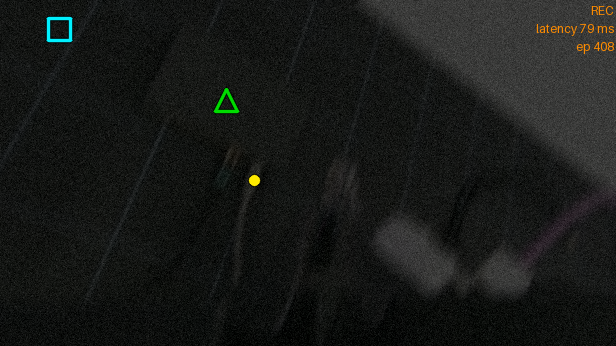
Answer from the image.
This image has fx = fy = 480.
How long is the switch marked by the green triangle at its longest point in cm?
16 cm
